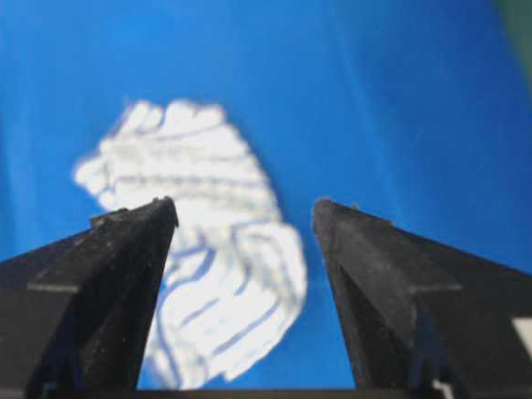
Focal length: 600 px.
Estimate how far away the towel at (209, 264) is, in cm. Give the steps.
Actual size ≈ 21.1 cm
Edge pixels: (145, 102), (250, 367)
Size in pixels = sqrt((250 - 145)^2 + (367 - 102)^2) = 285 px
Distance from the camera = focal length * actual size / size in pixels = 600 * 21.1 / 285 = 44.4 cm
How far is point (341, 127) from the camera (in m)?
0.47
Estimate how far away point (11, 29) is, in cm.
47.0
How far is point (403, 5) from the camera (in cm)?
51.8
